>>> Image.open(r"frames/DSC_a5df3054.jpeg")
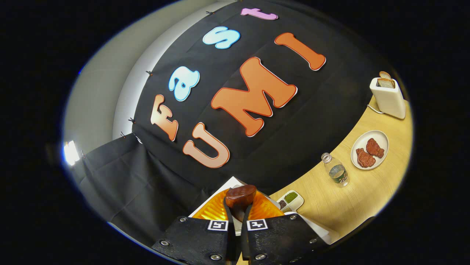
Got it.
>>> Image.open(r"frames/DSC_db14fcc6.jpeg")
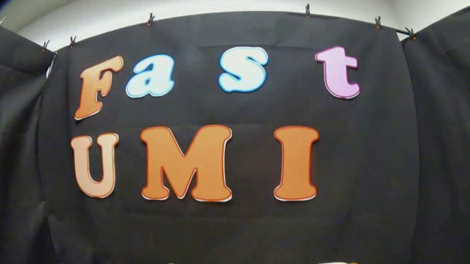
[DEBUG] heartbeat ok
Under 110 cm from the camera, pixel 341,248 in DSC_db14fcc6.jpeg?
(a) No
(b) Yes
(b) Yes
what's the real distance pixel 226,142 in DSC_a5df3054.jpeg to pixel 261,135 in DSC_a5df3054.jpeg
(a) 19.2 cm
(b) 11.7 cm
(a) 19.2 cm
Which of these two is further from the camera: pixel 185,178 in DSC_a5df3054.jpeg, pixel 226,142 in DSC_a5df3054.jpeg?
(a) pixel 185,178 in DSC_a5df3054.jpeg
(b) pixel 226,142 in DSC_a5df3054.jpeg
(a) pixel 185,178 in DSC_a5df3054.jpeg
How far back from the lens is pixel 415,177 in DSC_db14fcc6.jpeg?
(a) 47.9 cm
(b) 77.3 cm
(b) 77.3 cm
